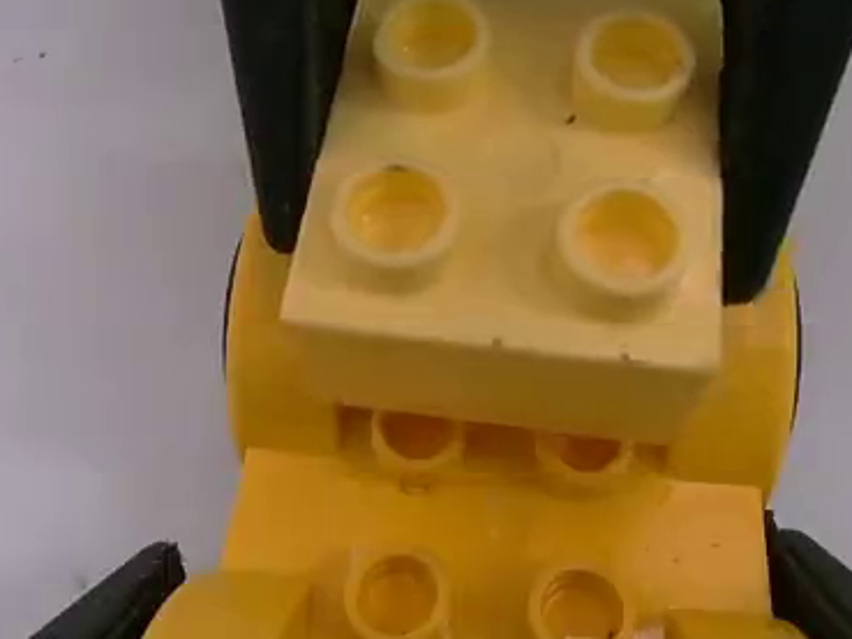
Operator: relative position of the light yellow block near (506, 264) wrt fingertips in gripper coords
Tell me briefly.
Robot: 0.1 inches to the right, 1.6 inches up and 0.2 inches back in the gripper frame.
